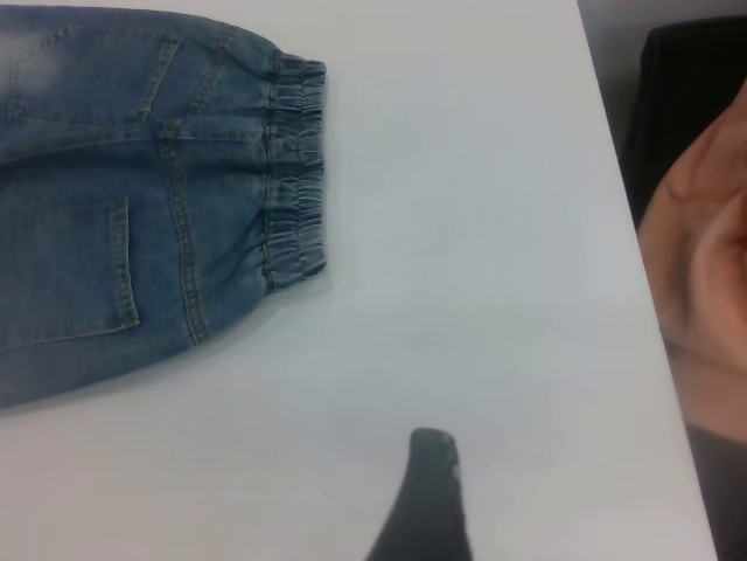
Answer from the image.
Which side edge of the frame is the patch pocket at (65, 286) farthest from: left or right?
A) left
B) right
B
If you push the patch pocket toward the centre of the photo, on which side of it are you, right or left?
A) left
B) right
A
